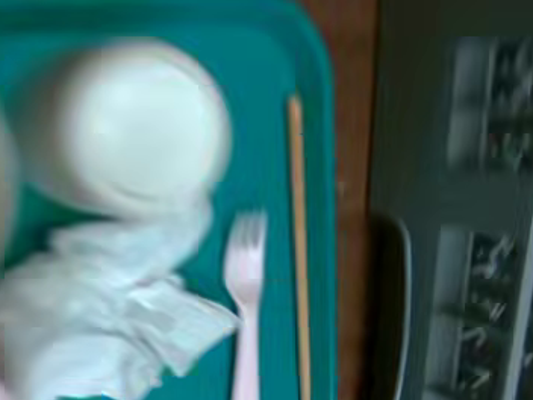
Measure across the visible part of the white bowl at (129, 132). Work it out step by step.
Real size: about 5.7 cm
Opposite edges: (127, 40), (127, 217)
Size in pixels = 217 - 40 = 177 px
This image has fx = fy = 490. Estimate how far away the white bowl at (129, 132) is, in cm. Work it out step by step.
Depth = focal length * real size / size in pixels = 490 * 5.7 / 177 = 15.8 cm
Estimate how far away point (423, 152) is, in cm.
28.7
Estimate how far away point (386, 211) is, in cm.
31.6
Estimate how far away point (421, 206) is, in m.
0.294
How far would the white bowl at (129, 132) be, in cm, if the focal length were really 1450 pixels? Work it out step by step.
Depth = focal length * real size / size in pixels = 1450 * 5.7 / 177 = 46.7 cm
